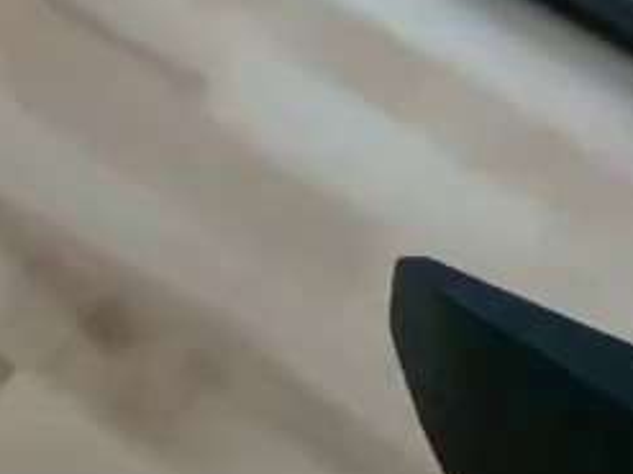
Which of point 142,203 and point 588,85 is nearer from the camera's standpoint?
point 142,203

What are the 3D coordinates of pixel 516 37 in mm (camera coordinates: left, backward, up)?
(-91, -417, 95)

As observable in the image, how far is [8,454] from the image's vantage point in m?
0.301

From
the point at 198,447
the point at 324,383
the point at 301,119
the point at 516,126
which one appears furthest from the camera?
the point at 516,126

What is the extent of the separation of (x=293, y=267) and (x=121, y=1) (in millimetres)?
143

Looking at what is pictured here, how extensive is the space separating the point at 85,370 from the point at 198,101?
126 mm

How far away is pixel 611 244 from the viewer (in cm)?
39.7

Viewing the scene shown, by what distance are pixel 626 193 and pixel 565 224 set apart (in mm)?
34

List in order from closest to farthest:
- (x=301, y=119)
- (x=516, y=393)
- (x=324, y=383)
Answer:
(x=516, y=393) → (x=324, y=383) → (x=301, y=119)

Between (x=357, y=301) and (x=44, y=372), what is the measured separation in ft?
0.423

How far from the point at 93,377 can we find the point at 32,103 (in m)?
0.119

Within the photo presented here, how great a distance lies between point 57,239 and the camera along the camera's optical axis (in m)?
0.328

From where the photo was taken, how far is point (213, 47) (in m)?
0.373

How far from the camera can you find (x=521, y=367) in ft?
0.301

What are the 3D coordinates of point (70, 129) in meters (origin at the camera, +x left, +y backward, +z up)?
(0.104, -0.343, 0.045)

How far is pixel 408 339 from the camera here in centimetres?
11.5

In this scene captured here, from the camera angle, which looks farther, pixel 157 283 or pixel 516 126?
pixel 516 126

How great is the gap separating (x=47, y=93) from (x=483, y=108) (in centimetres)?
19.6

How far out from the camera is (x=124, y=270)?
13.11 inches

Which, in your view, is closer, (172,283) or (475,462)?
(475,462)

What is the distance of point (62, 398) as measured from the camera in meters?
0.312

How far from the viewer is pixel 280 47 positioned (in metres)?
0.382

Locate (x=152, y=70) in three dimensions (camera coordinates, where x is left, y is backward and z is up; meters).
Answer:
(0.072, -0.361, 0.073)
